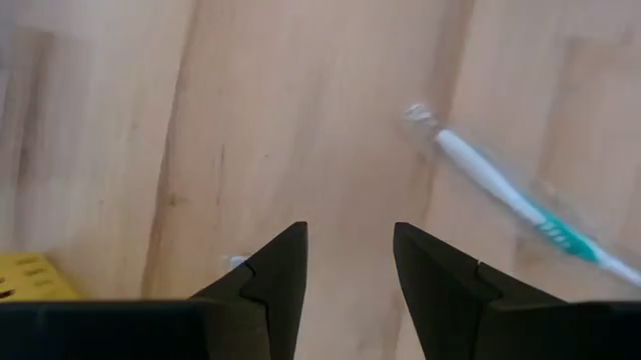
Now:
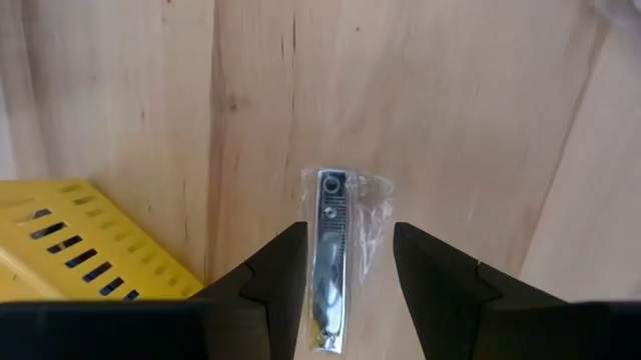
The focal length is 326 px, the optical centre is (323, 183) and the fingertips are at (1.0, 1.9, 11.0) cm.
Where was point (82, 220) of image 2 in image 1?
[29, 288]
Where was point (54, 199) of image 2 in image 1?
[11, 269]
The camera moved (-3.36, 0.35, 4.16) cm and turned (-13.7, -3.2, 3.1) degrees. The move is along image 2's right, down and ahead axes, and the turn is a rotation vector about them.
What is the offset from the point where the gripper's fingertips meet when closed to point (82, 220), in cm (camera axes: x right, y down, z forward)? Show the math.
Match in image 1: (29, 288)
Lens distortion: small
Corrected for the turn = (29, 288) rotated by (13.7, 3.2, -3.1) degrees = (77, 218)
Shift in x = 77 - 82 = -5 px, too small to triangulate
Depth ~ 12.4 cm
Right of the camera = (x - centre x) * depth / focal length = (82 - 323) * 12.4 / 326 = -9.2 cm
Down from the camera = (y - centre y) * depth / focal length = (220 - 183) * 12.4 / 326 = 1.4 cm
From the fingertips = (right, down, depth) - fingertips = (-9.2, 1.4, 12.4) - (1.0, 1.9, 11.0) = (-10.2, -0.5, 1.4) cm
Between the fingers? no
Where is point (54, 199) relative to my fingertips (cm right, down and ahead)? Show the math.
Match in image 1: (11, 269)
Lens distortion: small
Corrected for the turn = (11, 269) rotated by (13.7, 3.2, -3.1) degrees = (57, 202)
Shift in x = 57 - 54 = 3 px, too small to triangulate
Depth ~ 12.1 cm
Right of the camera = (x - centre x) * depth / focal length = (54 - 323) * 12.1 / 326 = -10.0 cm
Down from the camera = (y - centre y) * depth / focal length = (199 - 183) * 12.1 / 326 = 0.6 cm
From the fingertips = (right, down, depth) - fingertips = (-10.0, 0.6, 12.1) - (1.0, 1.9, 11.0) = (-11.0, -1.3, 1.1) cm
Between the fingers? no
